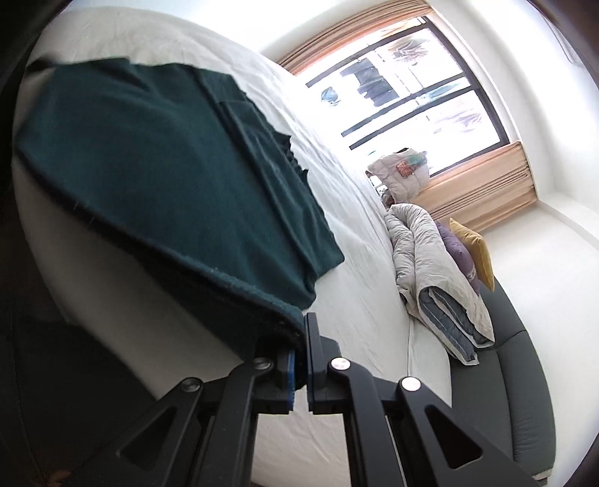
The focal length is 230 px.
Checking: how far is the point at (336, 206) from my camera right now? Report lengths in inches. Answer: 25.6 inches
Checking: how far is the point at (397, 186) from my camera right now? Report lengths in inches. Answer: 82.1 inches
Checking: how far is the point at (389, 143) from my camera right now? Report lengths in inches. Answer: 109.3 inches
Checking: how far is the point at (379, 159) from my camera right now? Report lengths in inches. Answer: 81.9 inches
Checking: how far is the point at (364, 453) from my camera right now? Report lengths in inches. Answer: 1.7 inches
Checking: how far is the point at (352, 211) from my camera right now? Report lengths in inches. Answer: 30.4 inches
